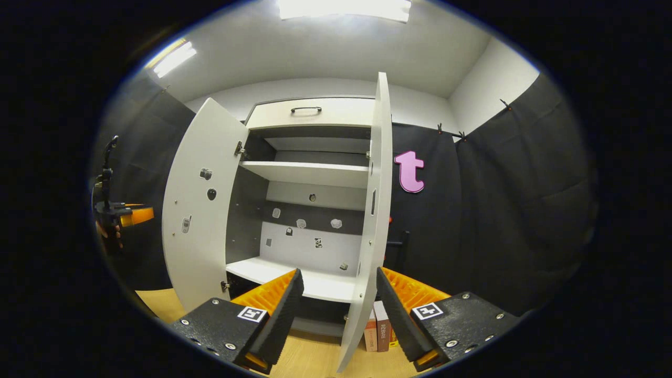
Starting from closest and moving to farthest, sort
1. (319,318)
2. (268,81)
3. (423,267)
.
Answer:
(319,318) < (423,267) < (268,81)

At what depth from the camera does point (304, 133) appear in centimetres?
49.0

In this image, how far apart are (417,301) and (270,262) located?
0.61 meters

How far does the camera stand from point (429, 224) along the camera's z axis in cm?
65.7

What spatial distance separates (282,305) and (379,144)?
0.21 meters

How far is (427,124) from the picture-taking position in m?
1.16

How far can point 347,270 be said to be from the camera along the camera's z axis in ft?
1.96

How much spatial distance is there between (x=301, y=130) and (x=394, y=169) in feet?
1.48

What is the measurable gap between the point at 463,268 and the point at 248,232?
3.047ft

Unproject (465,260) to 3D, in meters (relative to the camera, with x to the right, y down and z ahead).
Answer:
(0.583, 0.350, 0.539)

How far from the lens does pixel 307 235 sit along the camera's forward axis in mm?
616

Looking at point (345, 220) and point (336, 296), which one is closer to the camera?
point (336, 296)

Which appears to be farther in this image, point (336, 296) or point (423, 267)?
point (423, 267)

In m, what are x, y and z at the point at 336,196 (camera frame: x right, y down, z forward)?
(-0.004, 0.013, 0.631)

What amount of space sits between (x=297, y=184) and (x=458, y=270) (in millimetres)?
853

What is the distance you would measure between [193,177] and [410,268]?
85.3cm

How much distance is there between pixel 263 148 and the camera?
22.43 inches

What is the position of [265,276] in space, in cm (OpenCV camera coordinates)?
(-20.8, 27.6, 40.2)

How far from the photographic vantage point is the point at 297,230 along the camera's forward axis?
2.025ft

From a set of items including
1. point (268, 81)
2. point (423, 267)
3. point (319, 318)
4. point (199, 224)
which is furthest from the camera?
point (268, 81)

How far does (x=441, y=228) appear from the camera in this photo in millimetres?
645

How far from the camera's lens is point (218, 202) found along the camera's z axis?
38.4 cm
